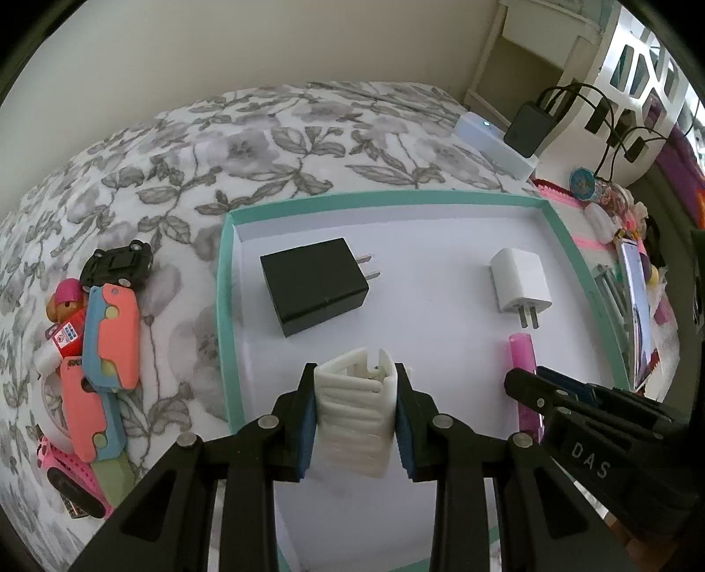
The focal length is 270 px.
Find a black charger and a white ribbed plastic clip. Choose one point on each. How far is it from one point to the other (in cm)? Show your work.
Black charger: at (315, 286), depth ≈ 14.0 cm
White ribbed plastic clip: at (352, 409), depth ≈ 9.6 cm
Offset across the image ≈ 5.2 cm
Depth offset = 14.0 − 9.6 = 4.4 cm
Distance = √(offset across the image² + depth offset²) = √(5.2² + 4.4²) = 6.8 cm
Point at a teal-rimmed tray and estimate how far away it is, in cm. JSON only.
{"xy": [227, 308], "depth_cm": 13.8}
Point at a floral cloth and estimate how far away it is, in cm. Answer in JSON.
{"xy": [264, 145], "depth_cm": 22.6}
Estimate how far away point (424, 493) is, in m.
0.125
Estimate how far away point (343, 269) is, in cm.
14.9
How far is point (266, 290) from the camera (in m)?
0.166
